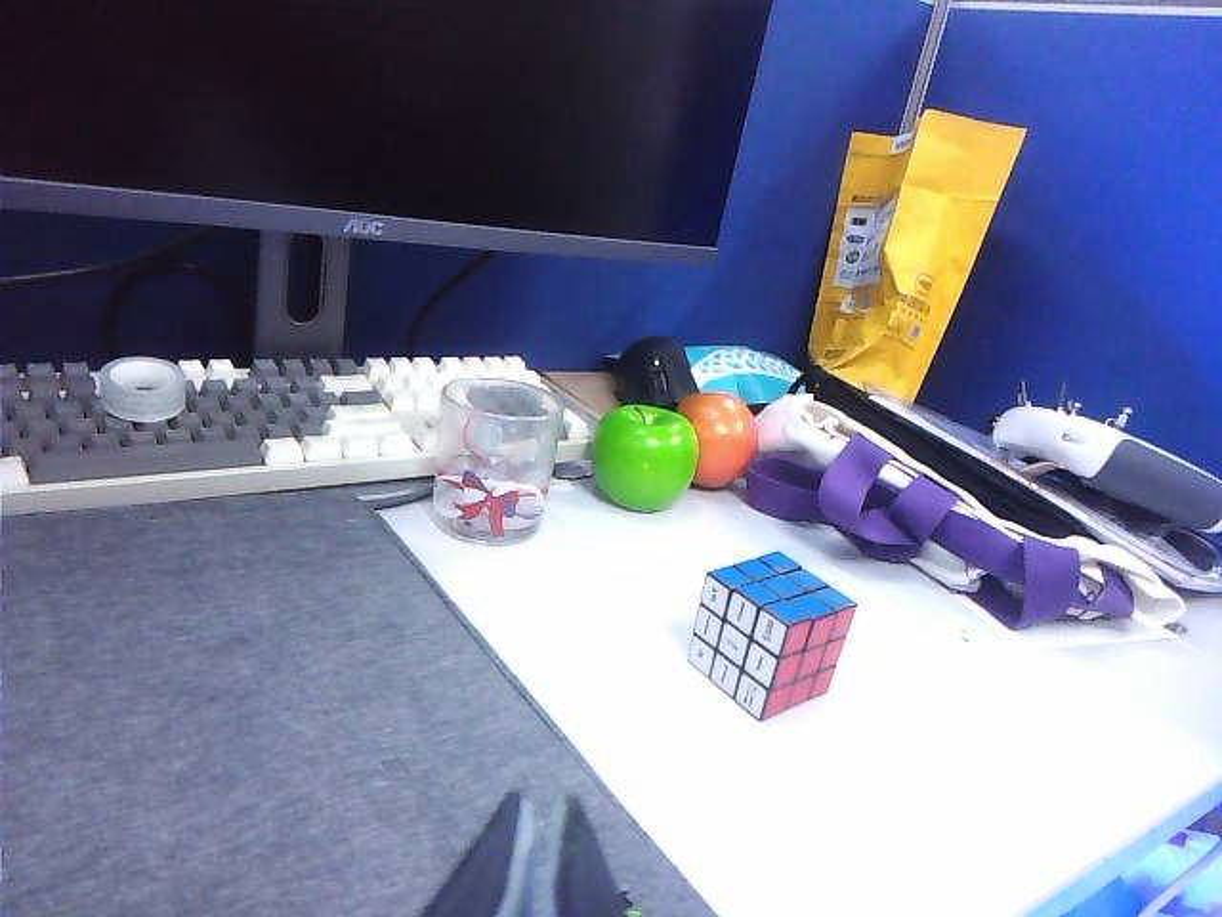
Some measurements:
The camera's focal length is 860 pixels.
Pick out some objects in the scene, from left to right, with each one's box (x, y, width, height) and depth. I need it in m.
- gray desk mat: [0, 489, 710, 428]; 0.352 m
- white gray keyboard: [0, 355, 594, 161]; 0.564 m
- black computer monitor: [0, 0, 769, 260]; 0.625 m
- white tape roll: [99, 357, 86, 65]; 0.526 m
- clear glass cup: [433, 378, 128, 166]; 0.531 m
- green apple: [592, 405, 107, 107]; 0.621 m
- black computer mouse: [611, 336, 86, 73]; 0.757 m
- rubik's cube: [689, 552, 166, 166]; 0.428 m
- purple strap: [747, 436, 385, 193]; 0.561 m
- yellow bag: [808, 111, 217, 288]; 0.841 m
- white gray electronic device: [991, 403, 231, 130]; 0.657 m

